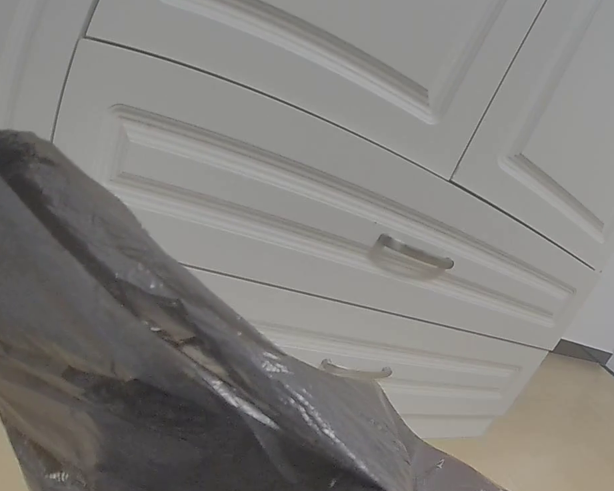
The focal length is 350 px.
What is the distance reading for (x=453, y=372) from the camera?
502mm

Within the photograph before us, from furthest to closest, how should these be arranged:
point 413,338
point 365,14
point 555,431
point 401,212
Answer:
point 555,431 → point 413,338 → point 401,212 → point 365,14

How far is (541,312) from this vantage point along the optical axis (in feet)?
1.595

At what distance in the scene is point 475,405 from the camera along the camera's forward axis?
55.2 centimetres

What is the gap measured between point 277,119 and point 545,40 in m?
0.328

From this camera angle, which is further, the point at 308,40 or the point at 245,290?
the point at 245,290

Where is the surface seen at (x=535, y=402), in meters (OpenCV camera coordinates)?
(0.697, 0.478, 0.835)

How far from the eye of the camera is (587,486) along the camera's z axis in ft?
1.656

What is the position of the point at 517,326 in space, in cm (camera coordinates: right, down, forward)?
(34.3, 12.6, 48.7)

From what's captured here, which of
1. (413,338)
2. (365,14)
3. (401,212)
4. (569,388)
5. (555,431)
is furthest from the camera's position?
(569,388)

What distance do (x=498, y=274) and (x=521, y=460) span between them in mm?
495

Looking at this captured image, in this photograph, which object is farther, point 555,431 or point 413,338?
point 555,431

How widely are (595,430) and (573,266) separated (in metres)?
0.822

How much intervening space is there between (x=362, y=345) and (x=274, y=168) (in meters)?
0.252

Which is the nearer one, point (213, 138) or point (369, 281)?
point (213, 138)

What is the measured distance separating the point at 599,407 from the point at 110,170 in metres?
1.625

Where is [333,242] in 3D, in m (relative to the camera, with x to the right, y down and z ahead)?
(0.028, -0.003, 0.388)

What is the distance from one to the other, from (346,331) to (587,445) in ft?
3.021

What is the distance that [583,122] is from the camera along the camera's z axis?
14.74 inches

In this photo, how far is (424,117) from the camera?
35.4 cm

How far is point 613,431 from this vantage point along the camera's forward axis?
2.583 feet

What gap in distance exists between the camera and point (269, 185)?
0.356m

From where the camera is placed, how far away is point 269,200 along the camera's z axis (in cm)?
36.1
